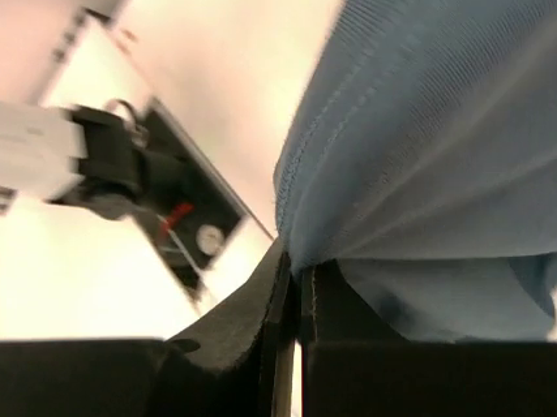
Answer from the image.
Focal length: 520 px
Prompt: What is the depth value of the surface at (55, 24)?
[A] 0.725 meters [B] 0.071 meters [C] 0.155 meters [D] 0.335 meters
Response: [A] 0.725 meters

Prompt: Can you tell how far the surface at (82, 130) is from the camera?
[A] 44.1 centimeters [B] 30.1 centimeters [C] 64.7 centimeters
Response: [A] 44.1 centimeters

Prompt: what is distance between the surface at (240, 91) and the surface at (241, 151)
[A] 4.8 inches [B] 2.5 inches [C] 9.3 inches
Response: [B] 2.5 inches

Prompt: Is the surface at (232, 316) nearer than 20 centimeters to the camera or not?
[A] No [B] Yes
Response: [B] Yes

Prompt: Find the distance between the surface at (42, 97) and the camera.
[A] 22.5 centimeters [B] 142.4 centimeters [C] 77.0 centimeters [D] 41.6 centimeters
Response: [C] 77.0 centimeters

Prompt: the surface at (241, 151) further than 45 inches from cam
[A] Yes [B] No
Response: [B] No

